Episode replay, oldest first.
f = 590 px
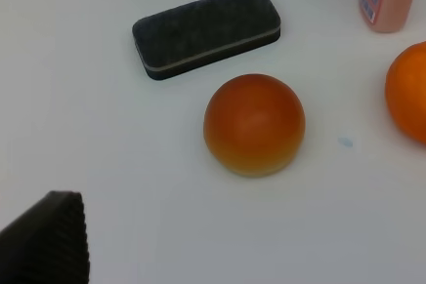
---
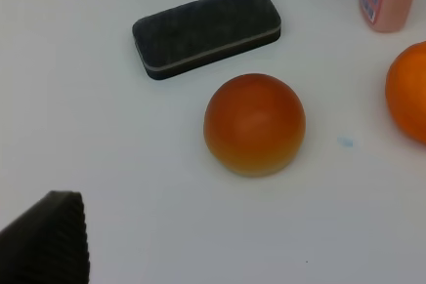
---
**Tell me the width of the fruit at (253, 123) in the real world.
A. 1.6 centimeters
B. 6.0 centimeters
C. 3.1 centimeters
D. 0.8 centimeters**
B

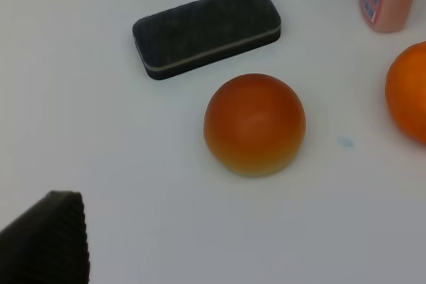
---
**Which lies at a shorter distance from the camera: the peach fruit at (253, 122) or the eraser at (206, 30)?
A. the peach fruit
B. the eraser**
A

